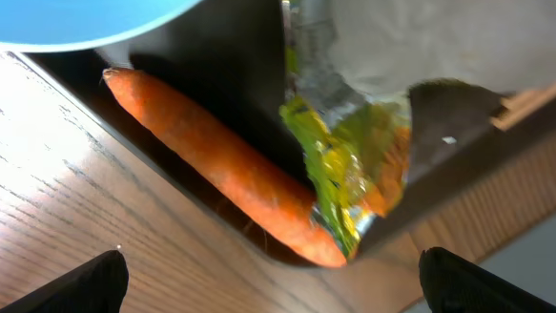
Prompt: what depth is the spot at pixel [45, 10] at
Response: 0.089 m

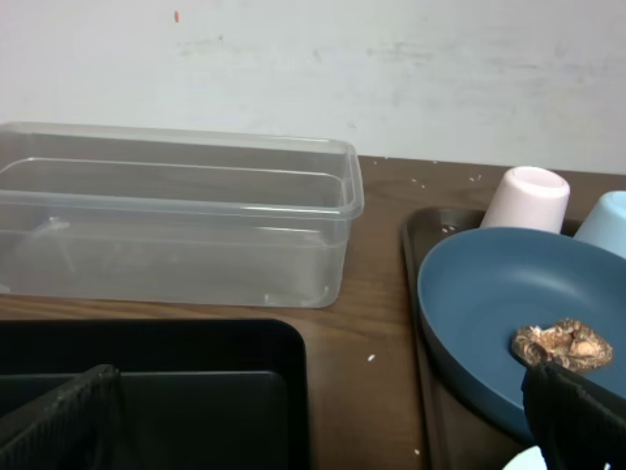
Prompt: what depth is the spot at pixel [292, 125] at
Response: 0.582 m

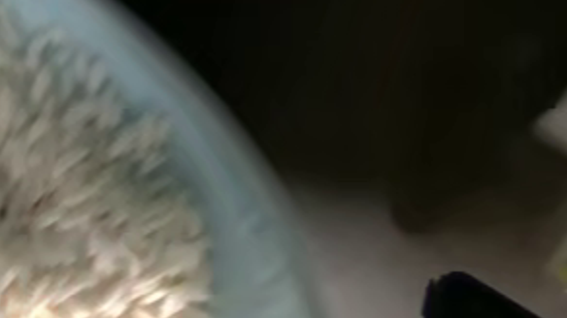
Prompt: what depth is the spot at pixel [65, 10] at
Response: 0.086 m

